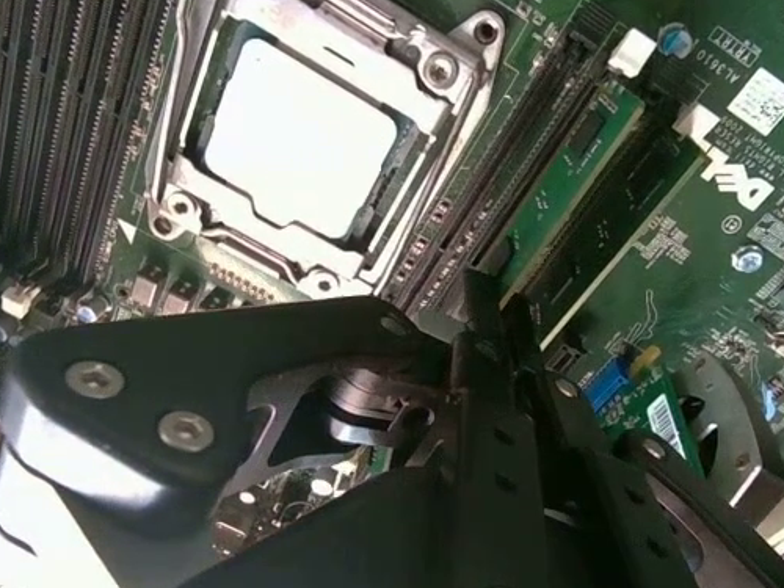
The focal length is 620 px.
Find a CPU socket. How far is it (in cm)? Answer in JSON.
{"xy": [320, 112], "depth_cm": 15.7}
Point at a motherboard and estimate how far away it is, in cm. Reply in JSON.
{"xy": [692, 159], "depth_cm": 13.0}
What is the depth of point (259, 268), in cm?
18.7
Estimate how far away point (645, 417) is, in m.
0.168
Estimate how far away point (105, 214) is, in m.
0.188
